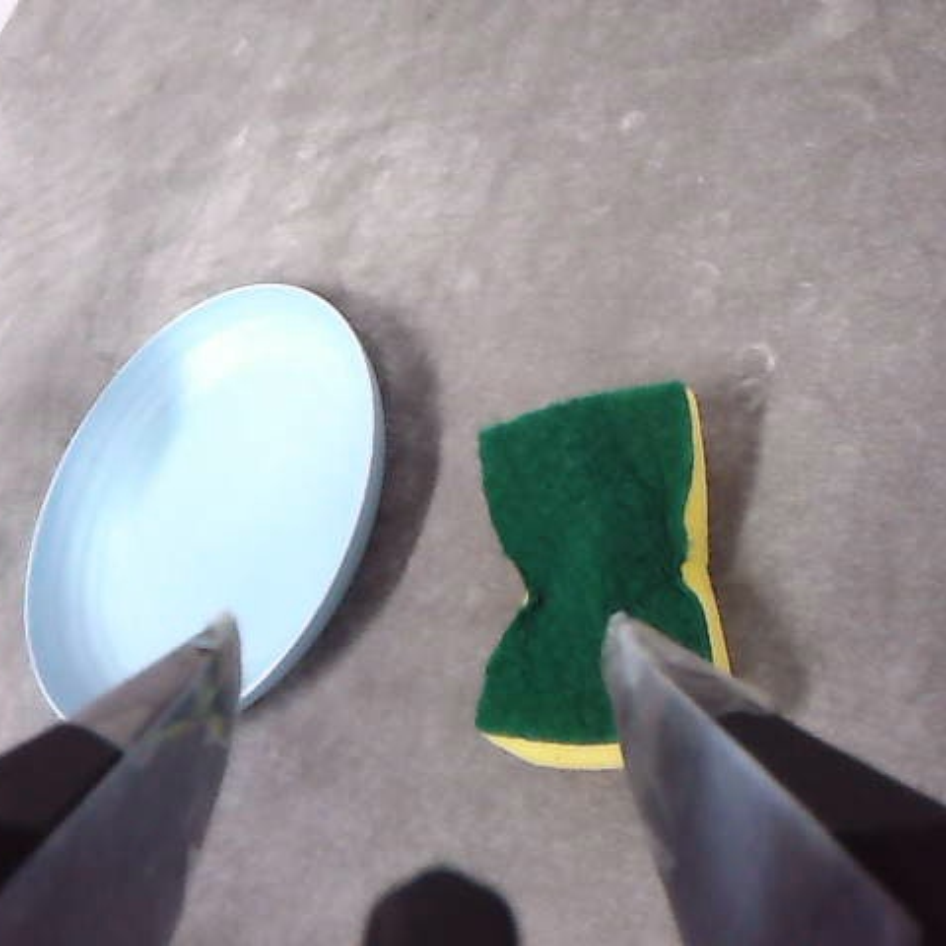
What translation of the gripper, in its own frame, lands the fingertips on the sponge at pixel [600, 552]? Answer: 4.8 cm right / 3.7 cm down / 10.5 cm forward.
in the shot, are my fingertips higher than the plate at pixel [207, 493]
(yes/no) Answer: No.
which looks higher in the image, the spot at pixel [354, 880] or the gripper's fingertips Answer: The gripper's fingertips.
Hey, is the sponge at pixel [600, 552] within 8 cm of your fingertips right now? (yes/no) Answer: No.
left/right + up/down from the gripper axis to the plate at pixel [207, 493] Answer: 9.9 cm left / 8.3 cm down.
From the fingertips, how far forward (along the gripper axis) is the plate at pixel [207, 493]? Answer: 25.6 cm.
